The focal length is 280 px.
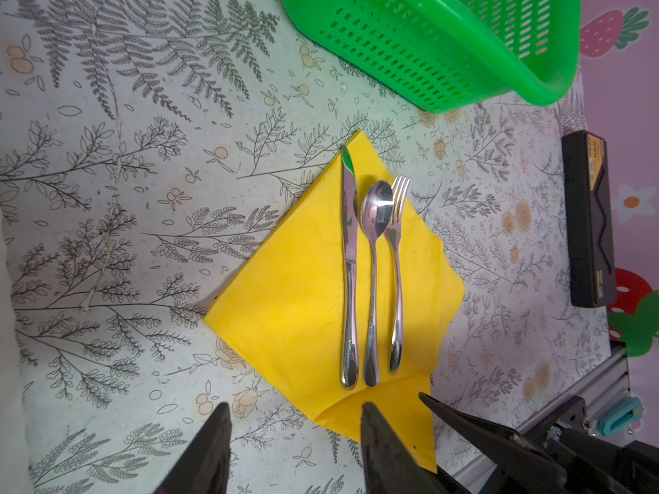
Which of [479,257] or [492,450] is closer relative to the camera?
[492,450]

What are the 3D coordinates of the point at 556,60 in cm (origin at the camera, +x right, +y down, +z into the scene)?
(18.2, -14.1, 25.6)

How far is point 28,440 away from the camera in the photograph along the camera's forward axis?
0.386 feet

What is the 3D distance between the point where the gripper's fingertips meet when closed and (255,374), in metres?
0.108

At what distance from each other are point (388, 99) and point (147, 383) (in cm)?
29.3

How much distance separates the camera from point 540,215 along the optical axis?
1.410 feet

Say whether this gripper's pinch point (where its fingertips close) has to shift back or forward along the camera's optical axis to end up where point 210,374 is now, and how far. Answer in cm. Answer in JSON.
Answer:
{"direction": "forward", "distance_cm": 7.8}

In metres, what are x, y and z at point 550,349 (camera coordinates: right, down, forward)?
(0.305, 0.135, 0.422)

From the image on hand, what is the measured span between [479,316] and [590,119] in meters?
0.488

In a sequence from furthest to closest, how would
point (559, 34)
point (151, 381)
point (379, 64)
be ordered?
point (559, 34), point (379, 64), point (151, 381)

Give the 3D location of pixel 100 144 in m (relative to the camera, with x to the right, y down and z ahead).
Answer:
(-0.132, -0.055, 0.146)

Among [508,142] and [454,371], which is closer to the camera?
[454,371]

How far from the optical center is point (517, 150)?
405 millimetres

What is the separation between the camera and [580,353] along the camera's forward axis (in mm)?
472

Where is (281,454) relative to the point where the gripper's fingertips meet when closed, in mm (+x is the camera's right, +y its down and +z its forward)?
(-23, 87, 101)

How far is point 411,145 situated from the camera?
11.47 inches

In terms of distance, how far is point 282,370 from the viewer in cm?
19.4

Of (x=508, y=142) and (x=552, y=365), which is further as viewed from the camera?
(x=552, y=365)

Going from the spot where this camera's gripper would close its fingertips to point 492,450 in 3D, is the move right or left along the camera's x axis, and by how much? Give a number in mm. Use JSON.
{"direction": "right", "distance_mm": 112}

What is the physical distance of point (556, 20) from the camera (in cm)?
26.5

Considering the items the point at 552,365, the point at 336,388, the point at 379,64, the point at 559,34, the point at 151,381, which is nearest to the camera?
the point at 151,381

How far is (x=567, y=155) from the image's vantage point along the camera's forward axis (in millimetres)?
476

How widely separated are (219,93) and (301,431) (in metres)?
0.237

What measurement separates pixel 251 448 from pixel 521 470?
0.547 ft

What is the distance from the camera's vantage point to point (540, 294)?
415 mm

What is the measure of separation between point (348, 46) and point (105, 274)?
0.745ft

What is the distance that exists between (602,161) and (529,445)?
18.85 inches
